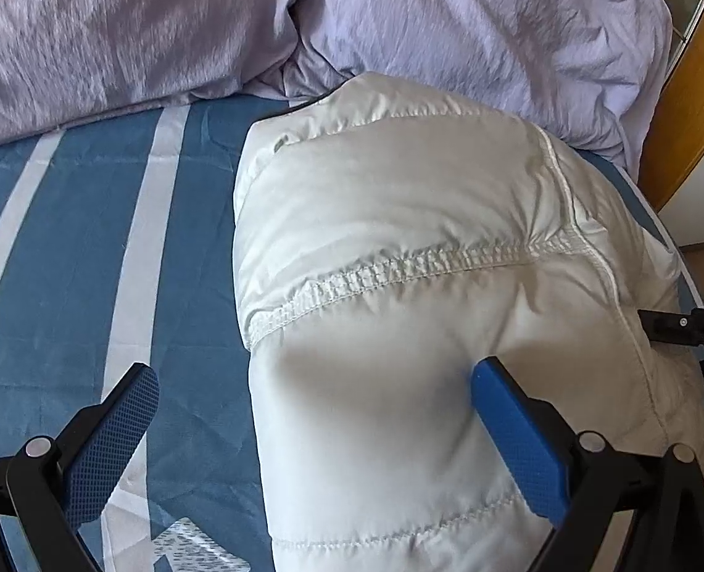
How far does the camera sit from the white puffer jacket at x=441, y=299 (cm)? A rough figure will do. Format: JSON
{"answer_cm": 12}

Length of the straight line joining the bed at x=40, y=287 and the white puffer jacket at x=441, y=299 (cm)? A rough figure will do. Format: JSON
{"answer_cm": 25}

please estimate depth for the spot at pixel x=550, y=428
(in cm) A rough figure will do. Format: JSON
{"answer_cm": 8}

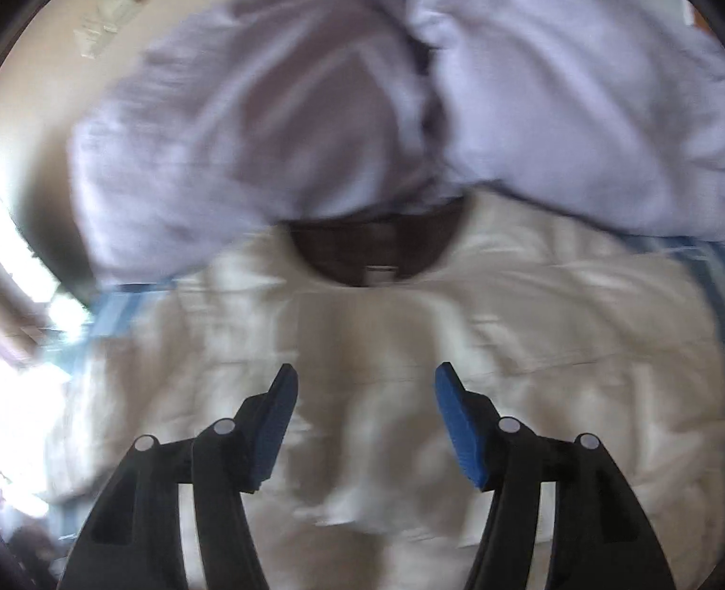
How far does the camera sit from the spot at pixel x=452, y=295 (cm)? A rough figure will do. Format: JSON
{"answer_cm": 21}

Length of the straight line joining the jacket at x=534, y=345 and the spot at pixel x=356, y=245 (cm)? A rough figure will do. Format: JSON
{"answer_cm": 17}

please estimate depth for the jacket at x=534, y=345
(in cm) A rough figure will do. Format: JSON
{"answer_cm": 17}

